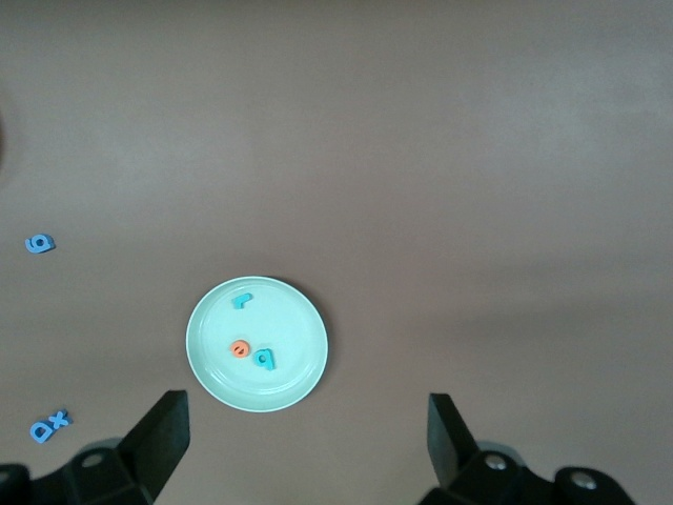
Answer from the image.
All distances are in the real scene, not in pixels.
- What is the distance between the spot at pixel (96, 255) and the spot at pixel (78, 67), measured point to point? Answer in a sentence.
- The estimated distance from the spot at pixel (78, 67) to the spot at pixel (96, 255) is 10.0 in.
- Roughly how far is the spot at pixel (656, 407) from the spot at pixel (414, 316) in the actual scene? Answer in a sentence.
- Between the spot at pixel (656, 407) and the spot at pixel (414, 316), the distance is 15.1 in.
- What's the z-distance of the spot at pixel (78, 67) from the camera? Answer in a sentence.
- The range from the camera to the spot at pixel (78, 67) is 21.2 in.
